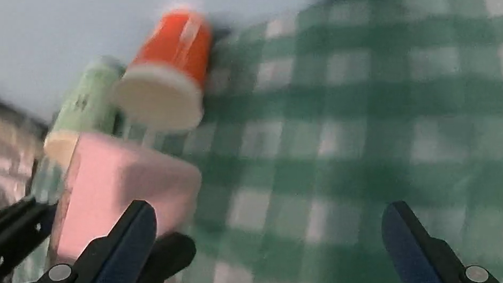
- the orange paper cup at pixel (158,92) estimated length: 119 mm.
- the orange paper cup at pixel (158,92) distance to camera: 270 mm.
